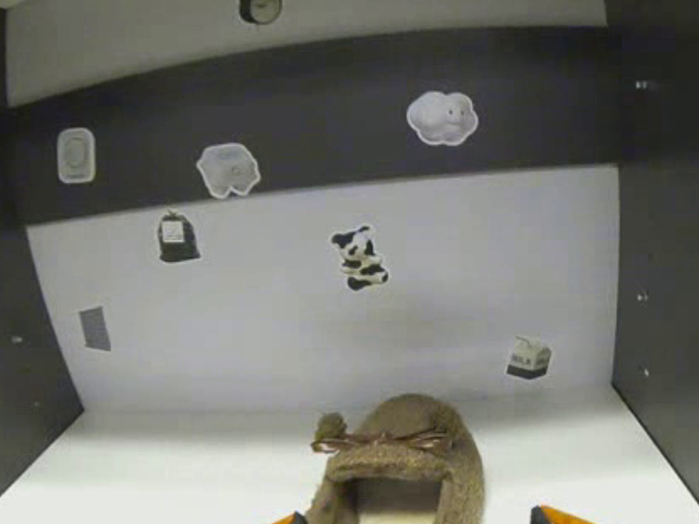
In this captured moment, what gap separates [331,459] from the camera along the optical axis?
26.8 cm

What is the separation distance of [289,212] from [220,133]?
0.089 m

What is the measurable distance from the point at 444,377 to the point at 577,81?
0.296 meters

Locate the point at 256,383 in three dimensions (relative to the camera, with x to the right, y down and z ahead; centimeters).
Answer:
(-8.5, 12.3, 46.4)

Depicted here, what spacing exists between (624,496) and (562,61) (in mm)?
356

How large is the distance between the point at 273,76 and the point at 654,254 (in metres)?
0.314

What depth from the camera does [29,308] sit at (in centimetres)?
43.9

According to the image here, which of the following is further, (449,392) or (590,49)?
(449,392)

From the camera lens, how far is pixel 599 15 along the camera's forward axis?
339 mm

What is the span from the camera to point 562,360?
1.411 feet

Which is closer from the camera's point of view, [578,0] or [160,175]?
[578,0]

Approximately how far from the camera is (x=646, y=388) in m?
0.352

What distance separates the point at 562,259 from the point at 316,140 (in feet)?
0.719

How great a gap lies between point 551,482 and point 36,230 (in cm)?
49.2

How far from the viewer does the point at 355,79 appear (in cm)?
37.7

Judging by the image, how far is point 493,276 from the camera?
0.413m

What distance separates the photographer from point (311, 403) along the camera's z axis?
1.525ft

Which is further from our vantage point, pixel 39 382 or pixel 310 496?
pixel 39 382

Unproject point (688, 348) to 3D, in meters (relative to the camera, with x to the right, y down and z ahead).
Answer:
(0.208, 0.061, 0.281)

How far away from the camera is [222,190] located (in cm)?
41.3

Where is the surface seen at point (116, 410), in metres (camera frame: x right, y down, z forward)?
(-0.240, 0.169, 0.493)
